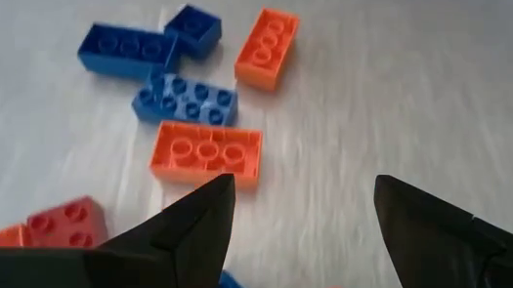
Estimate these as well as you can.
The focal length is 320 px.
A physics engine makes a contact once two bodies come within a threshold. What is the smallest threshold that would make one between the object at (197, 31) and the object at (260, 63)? 2.4 centimeters
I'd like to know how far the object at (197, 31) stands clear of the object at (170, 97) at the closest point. 2.9 centimeters
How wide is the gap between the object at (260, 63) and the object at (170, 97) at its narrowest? 1.9 centimeters
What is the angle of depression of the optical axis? 62 deg
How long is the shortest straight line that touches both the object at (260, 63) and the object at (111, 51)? 4.2 centimeters
